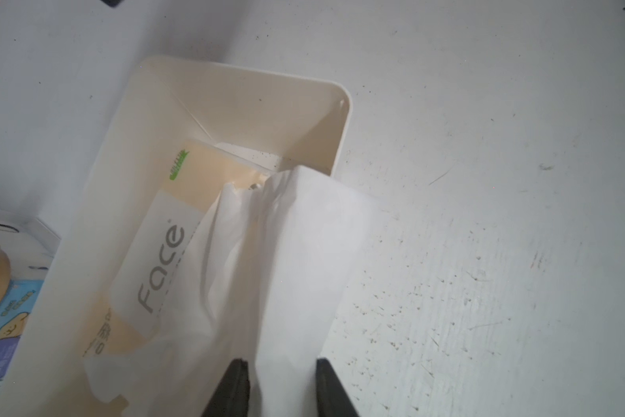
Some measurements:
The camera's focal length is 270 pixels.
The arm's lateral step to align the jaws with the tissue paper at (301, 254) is 0.6 centimetres right.
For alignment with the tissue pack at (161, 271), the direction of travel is left.
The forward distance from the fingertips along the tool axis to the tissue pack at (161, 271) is 5.7 centimetres.
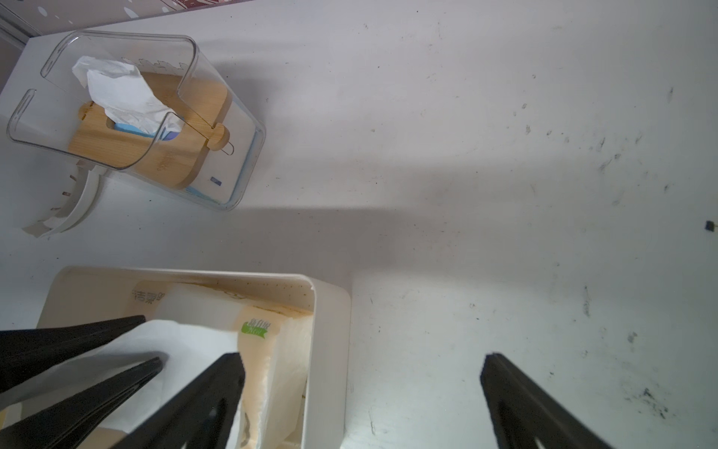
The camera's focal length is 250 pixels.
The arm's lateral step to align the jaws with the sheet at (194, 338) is 10.4 centimetres left.
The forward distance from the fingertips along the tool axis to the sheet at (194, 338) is 4.6 centimetres.
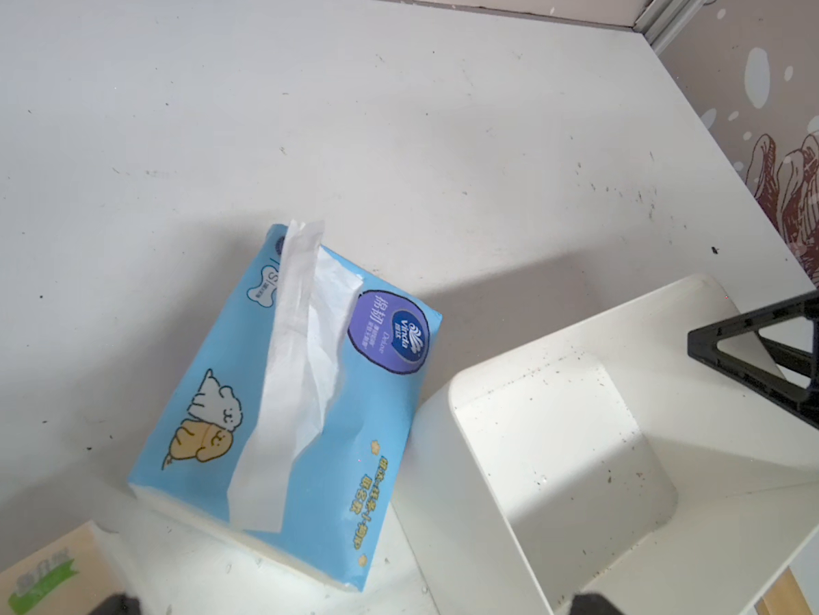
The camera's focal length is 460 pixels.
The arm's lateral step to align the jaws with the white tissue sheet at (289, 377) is 2.5 centimetres left.
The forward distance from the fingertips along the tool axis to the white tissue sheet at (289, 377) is 8.1 centimetres.
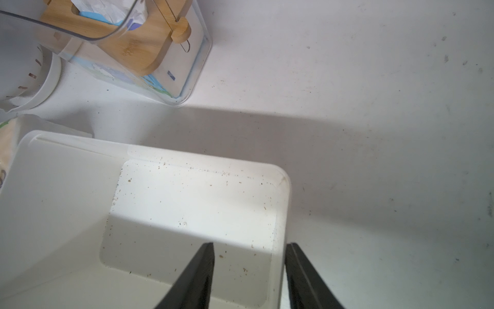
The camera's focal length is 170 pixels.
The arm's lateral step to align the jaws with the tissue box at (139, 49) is 10.9 centimetres left.
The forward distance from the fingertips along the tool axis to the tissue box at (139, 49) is 13.2 centimetres.
